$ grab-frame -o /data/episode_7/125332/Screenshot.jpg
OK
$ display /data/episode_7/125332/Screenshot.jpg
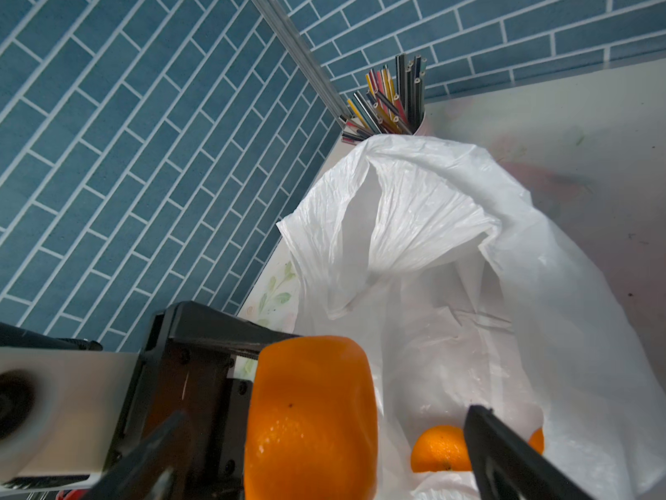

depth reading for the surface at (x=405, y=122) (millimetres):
416
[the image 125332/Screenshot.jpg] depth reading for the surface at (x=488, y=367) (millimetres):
324
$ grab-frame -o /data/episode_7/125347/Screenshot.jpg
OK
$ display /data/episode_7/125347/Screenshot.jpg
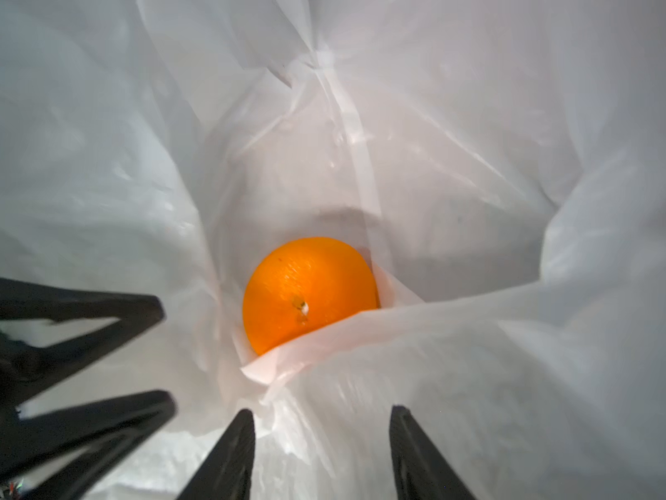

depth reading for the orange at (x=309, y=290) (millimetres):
136
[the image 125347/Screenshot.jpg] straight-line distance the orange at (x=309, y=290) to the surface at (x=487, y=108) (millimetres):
134
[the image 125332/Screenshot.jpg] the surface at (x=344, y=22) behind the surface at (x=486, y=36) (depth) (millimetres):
111
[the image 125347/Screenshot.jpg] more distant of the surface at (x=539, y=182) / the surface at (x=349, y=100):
surface at (x=349, y=100)
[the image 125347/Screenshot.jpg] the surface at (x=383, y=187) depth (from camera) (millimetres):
178
